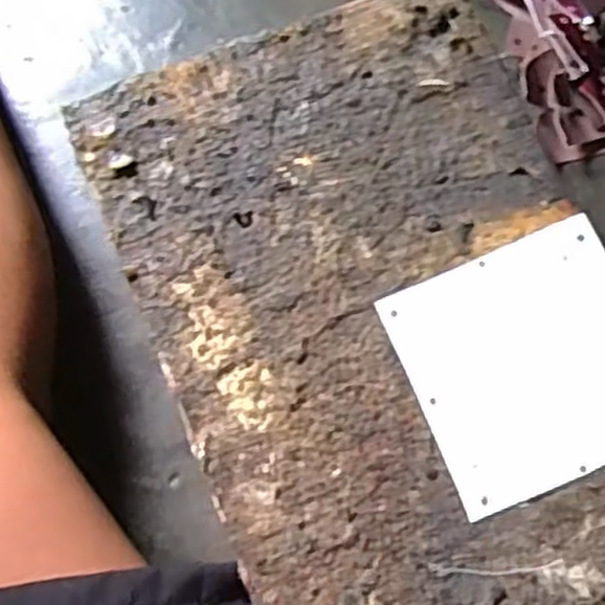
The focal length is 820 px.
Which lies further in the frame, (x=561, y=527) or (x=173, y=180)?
(x=173, y=180)

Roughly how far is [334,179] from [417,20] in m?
0.087

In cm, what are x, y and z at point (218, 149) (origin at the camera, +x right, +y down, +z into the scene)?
(-3.8, -7.0, 37.6)

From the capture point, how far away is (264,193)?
369mm

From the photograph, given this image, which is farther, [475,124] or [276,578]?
[475,124]

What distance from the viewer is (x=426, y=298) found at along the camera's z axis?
0.350 metres

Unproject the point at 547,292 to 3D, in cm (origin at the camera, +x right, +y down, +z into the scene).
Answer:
(10.7, -0.4, 34.8)

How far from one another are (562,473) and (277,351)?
0.129m

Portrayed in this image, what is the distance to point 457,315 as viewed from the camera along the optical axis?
0.348 meters

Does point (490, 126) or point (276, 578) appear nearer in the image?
point (276, 578)

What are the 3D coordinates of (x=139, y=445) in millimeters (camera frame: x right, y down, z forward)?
(-99, 88, 516)

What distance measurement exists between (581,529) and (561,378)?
62 mm

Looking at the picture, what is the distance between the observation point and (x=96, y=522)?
398mm

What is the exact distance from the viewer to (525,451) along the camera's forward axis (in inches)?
13.07

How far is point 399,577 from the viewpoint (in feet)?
1.074

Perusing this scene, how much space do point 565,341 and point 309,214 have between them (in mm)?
126

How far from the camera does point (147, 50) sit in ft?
1.905

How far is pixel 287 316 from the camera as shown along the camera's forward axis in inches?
13.99

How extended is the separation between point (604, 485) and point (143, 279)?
0.700 feet

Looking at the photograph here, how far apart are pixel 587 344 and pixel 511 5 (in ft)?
1.026

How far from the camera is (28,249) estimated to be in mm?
484
